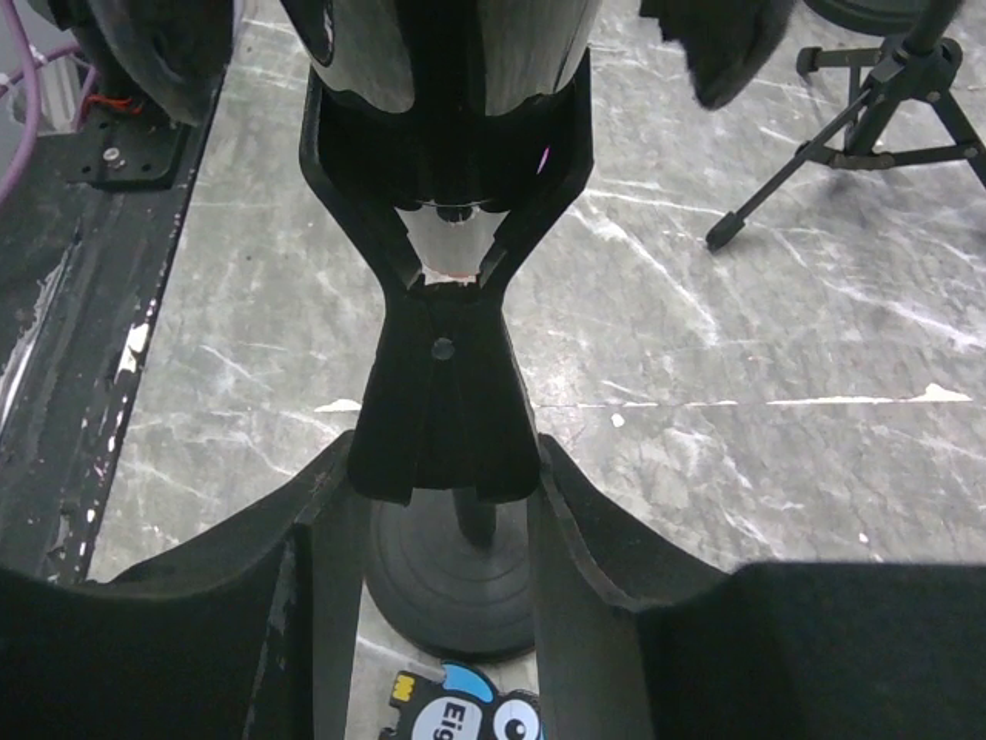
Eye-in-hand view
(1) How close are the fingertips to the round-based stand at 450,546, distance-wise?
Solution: about 0.166 meters
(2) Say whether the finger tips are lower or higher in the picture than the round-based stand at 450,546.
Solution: higher
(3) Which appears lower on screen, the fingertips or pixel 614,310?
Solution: the fingertips
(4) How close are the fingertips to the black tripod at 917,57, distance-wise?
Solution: about 0.331 meters
